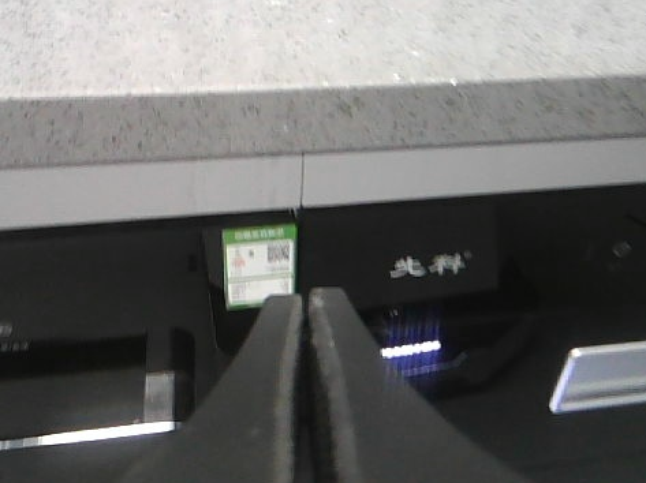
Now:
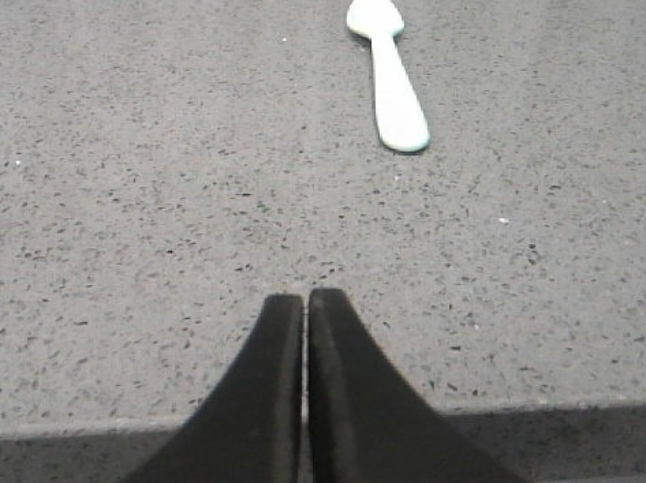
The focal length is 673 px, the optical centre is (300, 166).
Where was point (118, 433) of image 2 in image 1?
[88, 96]
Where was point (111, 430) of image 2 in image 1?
[84, 94]
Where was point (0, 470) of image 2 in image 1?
[23, 121]
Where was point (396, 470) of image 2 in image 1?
on the gripper
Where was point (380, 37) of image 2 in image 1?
out of view
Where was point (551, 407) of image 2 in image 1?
[329, 86]
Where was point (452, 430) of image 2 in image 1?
on the gripper
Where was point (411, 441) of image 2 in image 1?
on the gripper
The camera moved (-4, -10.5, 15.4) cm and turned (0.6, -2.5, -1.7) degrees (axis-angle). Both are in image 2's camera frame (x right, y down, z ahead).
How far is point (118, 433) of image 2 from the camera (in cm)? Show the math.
In image 1: (88, 96)
Lens distortion: small
Corrected for the turn = (88, 96) rotated by (-0.6, 2.5, 1.7) degrees = (122, 98)
Disparity in y = 98 - 433 = -335 px
Pixels from centre = 98 - 166 = -68 px
Depth = (focal length * move down - pixels from centre * move ahead) / disparity = (673 * (-10.5) - (-68) * 15.4) / (-335) = (-7066.5 - (-1047.2)) / (-335) = -6019.3 / (-335) = 18.0 cm
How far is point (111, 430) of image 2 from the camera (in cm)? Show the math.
In image 1: (84, 94)
Lens distortion: small
Corrected for the turn = (84, 94) rotated by (-0.6, 2.5, 1.7) degrees = (118, 96)
Disparity in y = 96 - 430 = -334 px
Pixels from centre = 96 - 166 = -70 px
Depth = (focal length * move down - pixels from centre * move ahead) / disparity = (673 * (-10.5) - (-70) * 15.4) / (-334) = (-7066.5 - (-1078)) / (-334) = -5988.5 / (-334) = 17.9 cm
